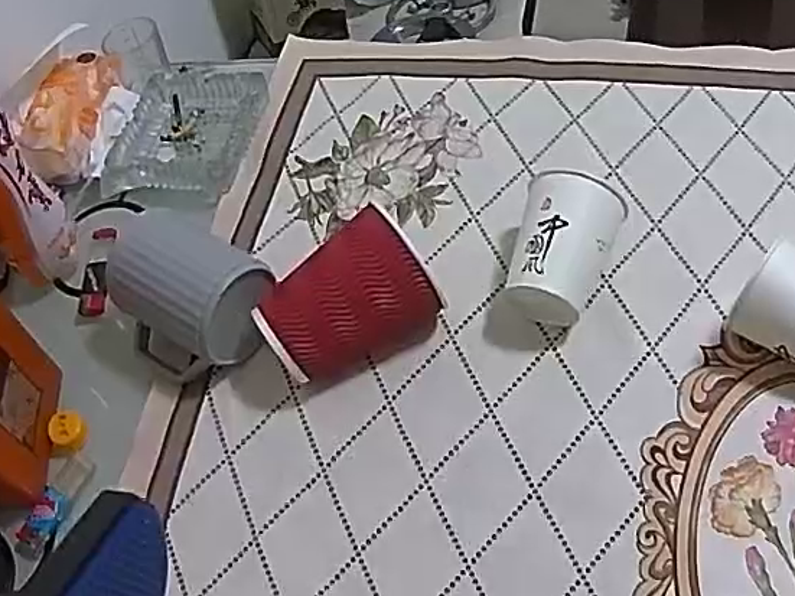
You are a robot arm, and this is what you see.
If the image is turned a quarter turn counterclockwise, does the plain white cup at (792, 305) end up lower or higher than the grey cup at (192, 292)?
Higher
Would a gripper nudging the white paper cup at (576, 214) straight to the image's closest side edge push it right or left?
Right
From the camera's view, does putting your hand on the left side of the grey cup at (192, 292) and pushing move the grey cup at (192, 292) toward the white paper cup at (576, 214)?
Yes
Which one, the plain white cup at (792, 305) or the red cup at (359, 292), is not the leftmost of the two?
The plain white cup
